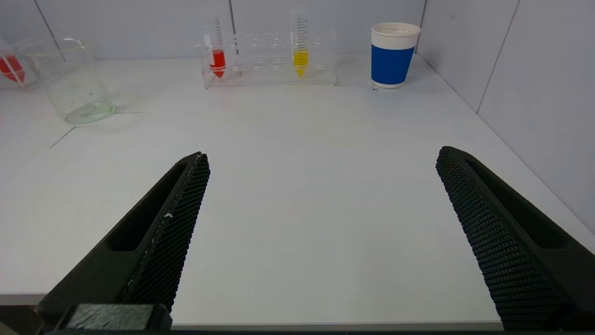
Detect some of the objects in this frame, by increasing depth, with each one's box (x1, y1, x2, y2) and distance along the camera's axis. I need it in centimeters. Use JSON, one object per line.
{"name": "clear glass beaker", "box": [21, 37, 115, 125], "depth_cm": 39.2}
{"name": "blue paper cup", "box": [371, 23, 421, 88], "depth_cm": 45.7}
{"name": "tube with yellow liquid", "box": [291, 7, 309, 78], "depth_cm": 48.6}
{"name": "tube with red liquid", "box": [210, 18, 226, 78], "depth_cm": 52.7}
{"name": "clear test tube rack", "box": [197, 21, 337, 88], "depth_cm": 63.3}

